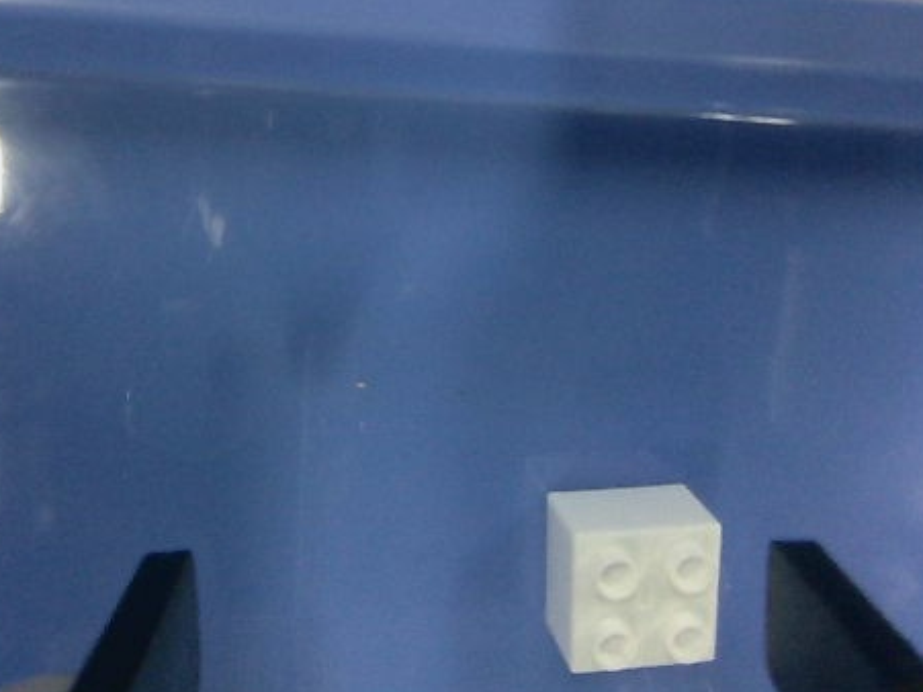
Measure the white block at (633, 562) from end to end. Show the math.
Physical size: about 3.6 cm
Opposite edges: (633, 488), (633, 666)
Size in the image = 666 - 488 = 178 px
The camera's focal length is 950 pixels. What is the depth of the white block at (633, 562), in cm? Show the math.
Depth = focal length * physical size / size in the image = 950 * 3.6 / 178 = 19.2 cm
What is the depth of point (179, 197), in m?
0.190
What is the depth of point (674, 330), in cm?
21.0
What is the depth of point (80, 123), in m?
0.185
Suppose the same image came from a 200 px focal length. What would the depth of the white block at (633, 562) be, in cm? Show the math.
Depth = focal length * physical size / size in the image = 200 * 3.6 / 178 = 4.0 cm
